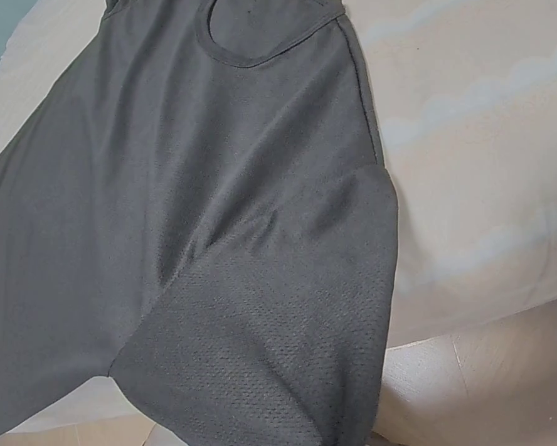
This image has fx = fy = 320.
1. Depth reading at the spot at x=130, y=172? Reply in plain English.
The spot at x=130, y=172 sits about 0.25m away.
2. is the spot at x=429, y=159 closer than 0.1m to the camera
Nope.
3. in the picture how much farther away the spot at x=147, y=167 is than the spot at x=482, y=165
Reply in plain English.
0.10m more distance.
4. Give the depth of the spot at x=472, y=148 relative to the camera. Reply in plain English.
The spot at x=472, y=148 sits about 0.15m away.
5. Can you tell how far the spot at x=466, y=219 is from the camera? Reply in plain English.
Maybe 0.14m.
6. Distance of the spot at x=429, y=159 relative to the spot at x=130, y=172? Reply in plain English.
Just about 0.22m.
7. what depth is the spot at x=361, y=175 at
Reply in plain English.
About 0.16m from the camera.
